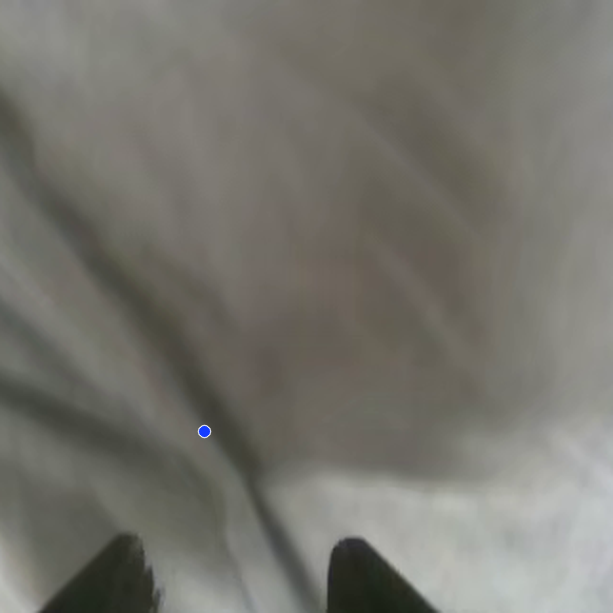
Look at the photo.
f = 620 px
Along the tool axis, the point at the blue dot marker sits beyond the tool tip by 2.8 cm.
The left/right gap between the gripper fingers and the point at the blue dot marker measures 0.6 cm to the left.
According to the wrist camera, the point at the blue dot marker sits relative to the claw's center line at 0.6 cm up.
